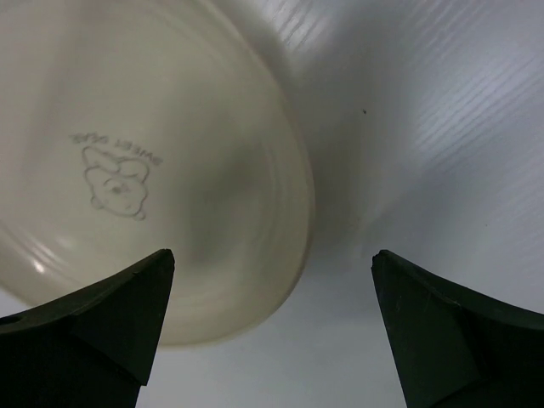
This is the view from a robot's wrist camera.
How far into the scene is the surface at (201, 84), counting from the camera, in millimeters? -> 133 mm
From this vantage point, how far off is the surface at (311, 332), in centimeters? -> 20.3 cm
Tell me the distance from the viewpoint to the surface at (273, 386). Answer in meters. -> 0.238 m
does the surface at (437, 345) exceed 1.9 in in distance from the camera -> Yes
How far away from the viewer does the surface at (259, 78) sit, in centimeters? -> 12.9 cm
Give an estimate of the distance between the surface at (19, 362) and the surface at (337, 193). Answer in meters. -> 0.123 m
